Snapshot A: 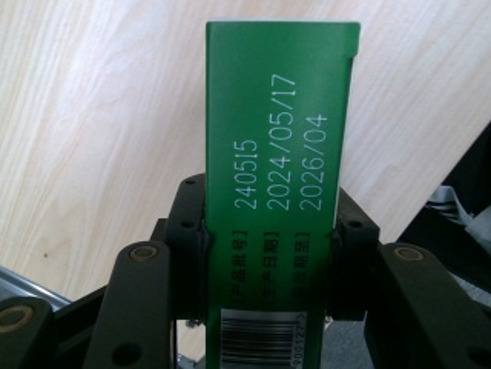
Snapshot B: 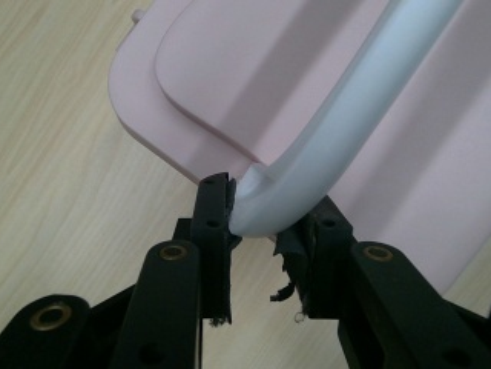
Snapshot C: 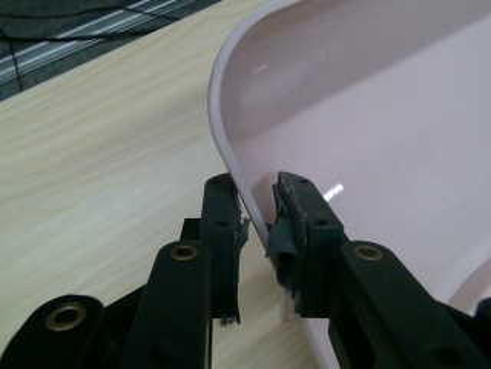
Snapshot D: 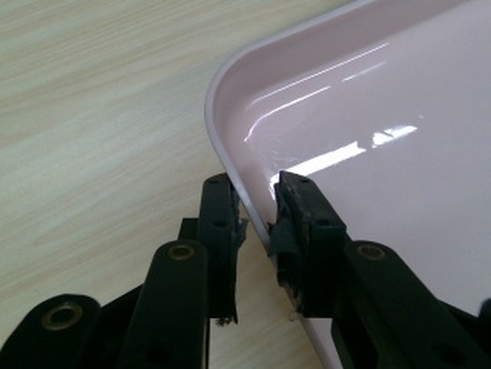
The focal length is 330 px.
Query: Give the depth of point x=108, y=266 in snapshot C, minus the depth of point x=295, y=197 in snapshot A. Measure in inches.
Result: 7 inches
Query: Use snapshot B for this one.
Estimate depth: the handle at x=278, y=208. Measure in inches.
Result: Approx. 3 inches
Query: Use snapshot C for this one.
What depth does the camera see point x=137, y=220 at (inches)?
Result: Approx. 10 inches
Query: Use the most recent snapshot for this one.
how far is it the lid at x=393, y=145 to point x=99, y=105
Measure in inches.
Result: Approx. 7 inches
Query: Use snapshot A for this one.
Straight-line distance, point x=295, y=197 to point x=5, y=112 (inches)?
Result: Approx. 11 inches
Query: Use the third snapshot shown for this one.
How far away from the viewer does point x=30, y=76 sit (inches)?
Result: Approx. 39 inches
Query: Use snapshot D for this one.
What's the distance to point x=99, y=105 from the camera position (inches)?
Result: Approx. 8 inches
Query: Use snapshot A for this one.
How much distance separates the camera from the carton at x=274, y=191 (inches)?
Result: Approx. 3 inches
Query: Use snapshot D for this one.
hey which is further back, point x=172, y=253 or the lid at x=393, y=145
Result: The lid at x=393, y=145
